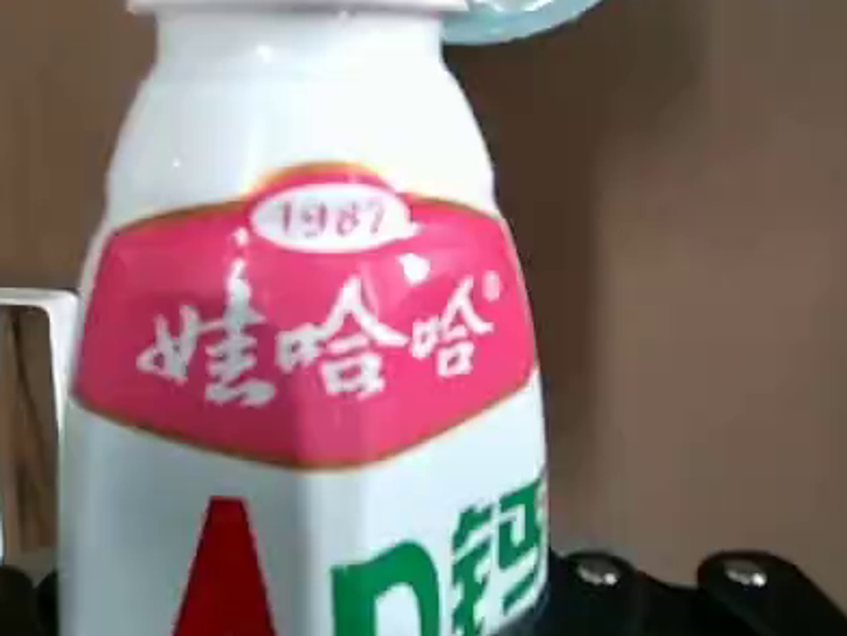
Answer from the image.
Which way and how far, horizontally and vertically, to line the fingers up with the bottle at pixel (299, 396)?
left: 0.0 centimeters and up: 4.2 centimeters
